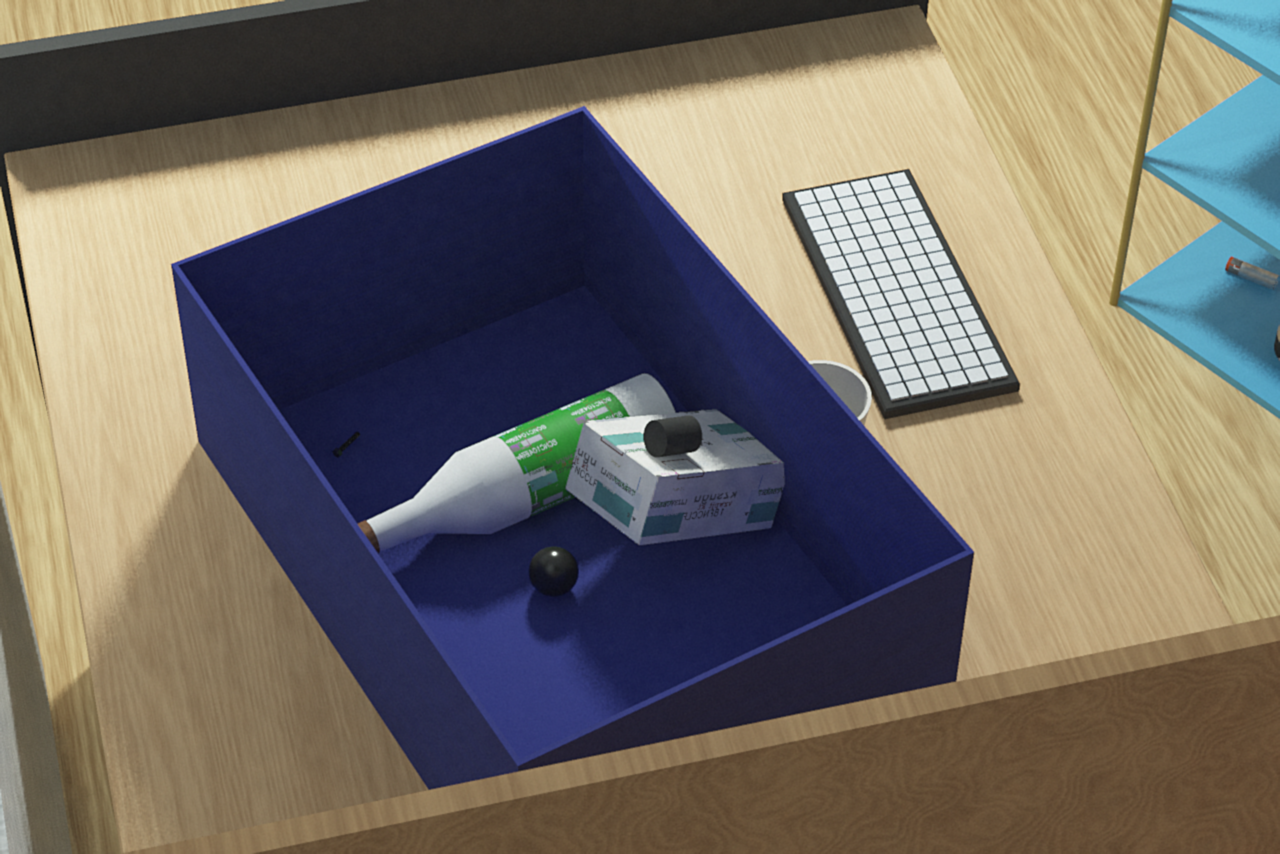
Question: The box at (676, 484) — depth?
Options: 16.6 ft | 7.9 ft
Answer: 7.9 ft

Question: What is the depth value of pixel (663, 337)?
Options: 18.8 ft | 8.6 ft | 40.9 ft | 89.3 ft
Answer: 8.6 ft

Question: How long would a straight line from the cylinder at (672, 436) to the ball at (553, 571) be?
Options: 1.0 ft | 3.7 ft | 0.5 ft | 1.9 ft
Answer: 0.5 ft

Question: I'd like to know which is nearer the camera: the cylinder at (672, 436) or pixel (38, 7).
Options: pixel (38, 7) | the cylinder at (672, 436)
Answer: the cylinder at (672, 436)

